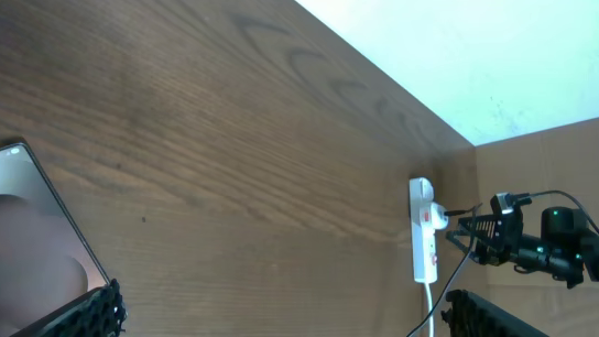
For alignment with the phone, what lateral step should the arm take? No need to be exact.
Answer: left by 20 centimetres
After going 9 centimetres forward, am I still short of the phone? Return a boolean.
Answer: true
